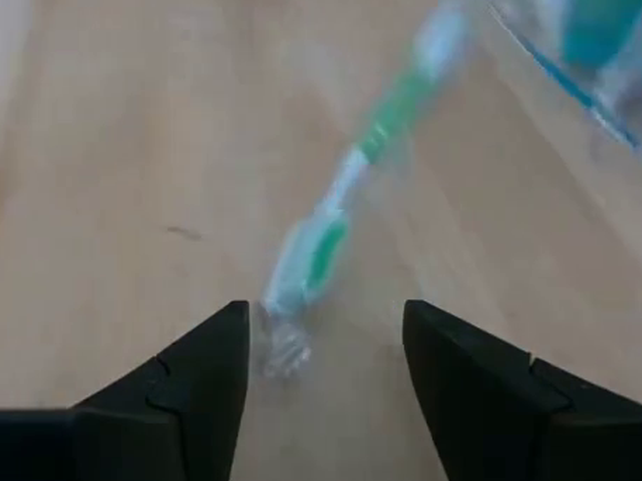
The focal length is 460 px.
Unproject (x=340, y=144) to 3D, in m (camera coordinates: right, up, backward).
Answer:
(0.007, 0.035, -0.168)

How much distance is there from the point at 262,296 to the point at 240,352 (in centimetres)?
3.9

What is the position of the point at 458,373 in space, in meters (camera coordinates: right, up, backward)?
(0.024, -0.023, -0.082)

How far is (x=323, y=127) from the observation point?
0.17m

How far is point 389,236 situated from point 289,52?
0.11 meters

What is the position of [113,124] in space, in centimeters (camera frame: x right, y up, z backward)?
(-7.8, 4.4, -16.4)

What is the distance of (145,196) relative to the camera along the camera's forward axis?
0.14 m

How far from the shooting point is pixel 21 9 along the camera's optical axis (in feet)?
0.69

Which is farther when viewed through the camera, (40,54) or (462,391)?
(40,54)

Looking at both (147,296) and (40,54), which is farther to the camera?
(40,54)

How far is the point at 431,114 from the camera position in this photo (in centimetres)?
18.4

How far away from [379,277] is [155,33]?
0.524 ft

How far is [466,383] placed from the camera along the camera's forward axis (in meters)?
0.08

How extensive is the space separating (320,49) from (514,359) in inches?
6.72

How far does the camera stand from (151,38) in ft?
0.66

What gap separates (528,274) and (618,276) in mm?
28

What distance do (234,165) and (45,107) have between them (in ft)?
0.27

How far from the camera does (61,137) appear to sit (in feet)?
0.52

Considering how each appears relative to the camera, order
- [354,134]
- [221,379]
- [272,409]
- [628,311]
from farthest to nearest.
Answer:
[354,134]
[628,311]
[272,409]
[221,379]

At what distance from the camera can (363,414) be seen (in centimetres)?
11.0

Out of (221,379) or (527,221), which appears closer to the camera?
(221,379)

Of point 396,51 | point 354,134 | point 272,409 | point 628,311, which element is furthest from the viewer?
point 396,51

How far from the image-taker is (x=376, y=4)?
9.36 inches
